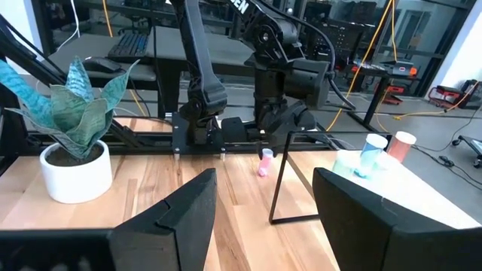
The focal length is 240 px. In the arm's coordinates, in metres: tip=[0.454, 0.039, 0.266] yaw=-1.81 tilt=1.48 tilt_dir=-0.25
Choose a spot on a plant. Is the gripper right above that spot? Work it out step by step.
Plant: at (71, 116)
Spot straight below the gripper: below the image
Offset right in the image ≈ -0.249 m
Offset up in the image ≈ 0.232 m
Image right, in the arm's axes = (cos(yaw), sin(yaw)) = (cos(-1.81), sin(-1.81)) = (-0.237, -0.972)
Image up, in the arm's axes = (-sin(yaw), cos(yaw)) = (0.972, -0.237)
Move = offset right × image right + offset up × image up = -0.249 × (-0.237, -0.972) + 0.232 × (0.972, -0.237) = (0.285, 0.187) m
New position = tip + move = (0.454, 0.039) + (0.285, 0.187) = (0.739, 0.226) m
Distance to move = √(0.285² + 0.187²) = 0.341 m
Lined up (within 0.02 m)? 0.341 ≥ 0.02, so no
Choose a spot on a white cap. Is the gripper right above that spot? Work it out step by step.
White cap: at (375, 139)
Spot straight below the gripper: below the image
Offset right in the image ≈ 0.185 m
Offset up in the image ≈ 0.219 m
Image right, in the arm's axes = (cos(yaw), sin(yaw)) = (cos(-1.81), sin(-1.81)) = (-0.237, -0.972)
Image up, in the arm's axes = (-sin(yaw), cos(yaw)) = (0.972, -0.237)
Move = offset right × image right + offset up × image up = 0.185 × (-0.237, -0.972) + 0.219 × (0.972, -0.237) = (0.169, -0.232) m
New position = tip + move = (0.454, 0.039) + (0.169, -0.232) = (0.623, -0.193) m
Distance to move = √(0.169² + (-0.232)²) = 0.287 m
Lined up (within 0.02 m)? 0.287 ≥ 0.02, so no
